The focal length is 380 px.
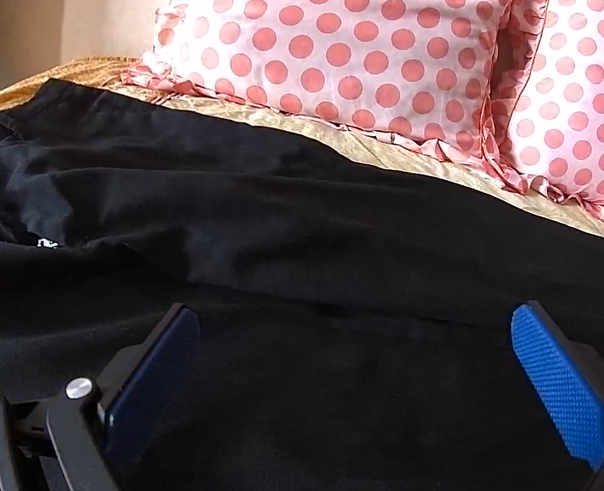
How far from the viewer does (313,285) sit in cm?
20.2

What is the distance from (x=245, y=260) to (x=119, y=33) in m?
0.567

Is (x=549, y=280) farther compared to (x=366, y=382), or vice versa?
(x=549, y=280)

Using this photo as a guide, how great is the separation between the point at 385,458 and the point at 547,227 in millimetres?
285

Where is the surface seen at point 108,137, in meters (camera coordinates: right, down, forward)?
(-0.174, -0.088, 0.293)

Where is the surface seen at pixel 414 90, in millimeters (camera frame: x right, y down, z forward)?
(127, -178, 397)

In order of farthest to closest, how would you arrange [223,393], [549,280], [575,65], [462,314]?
[575,65]
[549,280]
[462,314]
[223,393]

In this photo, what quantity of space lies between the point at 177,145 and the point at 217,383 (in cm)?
22.0

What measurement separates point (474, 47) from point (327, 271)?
0.366 m

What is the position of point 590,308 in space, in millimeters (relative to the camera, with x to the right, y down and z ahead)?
(216, 56, 225)

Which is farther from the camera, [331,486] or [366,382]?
[366,382]

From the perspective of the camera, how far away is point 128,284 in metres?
0.180

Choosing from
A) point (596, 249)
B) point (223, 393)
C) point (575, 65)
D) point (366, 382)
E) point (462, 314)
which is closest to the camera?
point (223, 393)

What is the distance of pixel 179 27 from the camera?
0.436m

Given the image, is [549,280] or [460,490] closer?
[460,490]

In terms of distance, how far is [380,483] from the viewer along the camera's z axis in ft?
0.412

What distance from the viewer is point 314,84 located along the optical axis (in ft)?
1.333

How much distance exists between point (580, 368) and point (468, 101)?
425 millimetres

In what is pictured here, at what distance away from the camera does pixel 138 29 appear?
20.42 inches

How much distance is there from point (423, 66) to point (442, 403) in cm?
36.9

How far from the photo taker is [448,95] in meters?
0.402

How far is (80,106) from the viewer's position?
1.017ft

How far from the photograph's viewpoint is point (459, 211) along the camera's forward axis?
0.300m
